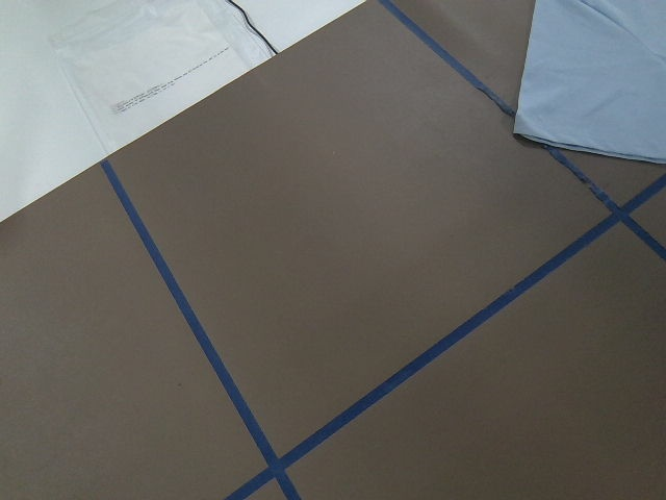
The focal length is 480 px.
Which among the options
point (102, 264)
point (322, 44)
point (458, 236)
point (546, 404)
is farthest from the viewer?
point (322, 44)

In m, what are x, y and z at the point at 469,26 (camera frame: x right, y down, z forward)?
(0.165, -0.274, 0.585)

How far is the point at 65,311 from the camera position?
1.639 ft

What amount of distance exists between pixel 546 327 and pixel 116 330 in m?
0.414

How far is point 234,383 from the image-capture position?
45.2 cm

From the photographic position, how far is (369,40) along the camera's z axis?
596 mm

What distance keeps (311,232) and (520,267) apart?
0.208 m

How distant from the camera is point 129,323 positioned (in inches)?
19.15

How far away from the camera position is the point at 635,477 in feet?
1.266

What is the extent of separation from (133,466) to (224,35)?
0.636 m

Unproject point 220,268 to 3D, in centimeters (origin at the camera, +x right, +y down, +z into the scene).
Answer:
(-11.7, 1.6, 49.9)

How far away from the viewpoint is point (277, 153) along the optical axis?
1.790ft

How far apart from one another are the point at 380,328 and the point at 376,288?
4.0 centimetres

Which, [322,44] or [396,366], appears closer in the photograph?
[396,366]

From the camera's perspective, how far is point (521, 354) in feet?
1.418

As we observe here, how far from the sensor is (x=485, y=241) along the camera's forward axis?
18.77 inches

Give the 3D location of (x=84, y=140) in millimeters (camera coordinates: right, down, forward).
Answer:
(-372, -169, 724)

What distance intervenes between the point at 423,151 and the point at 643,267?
0.787ft

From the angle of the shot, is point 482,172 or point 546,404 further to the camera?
point 482,172

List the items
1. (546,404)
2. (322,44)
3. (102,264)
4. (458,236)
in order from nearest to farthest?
(546,404) < (458,236) < (102,264) < (322,44)

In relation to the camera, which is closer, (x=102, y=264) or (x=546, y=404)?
(x=546, y=404)

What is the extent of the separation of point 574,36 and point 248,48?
463 mm

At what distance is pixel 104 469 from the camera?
0.436m
